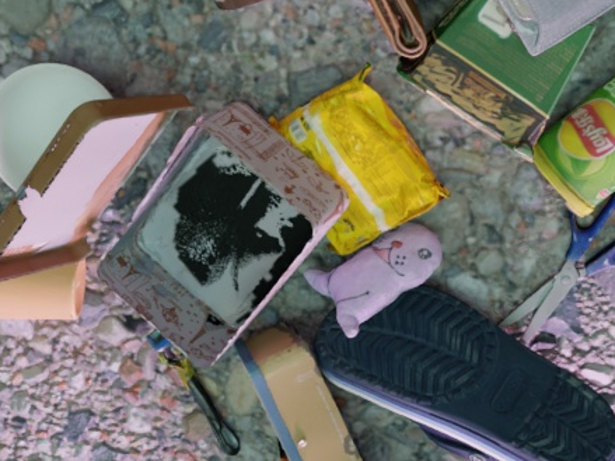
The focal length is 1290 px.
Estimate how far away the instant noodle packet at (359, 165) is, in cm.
102.4
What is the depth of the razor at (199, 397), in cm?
113.3
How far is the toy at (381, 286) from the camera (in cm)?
103.5
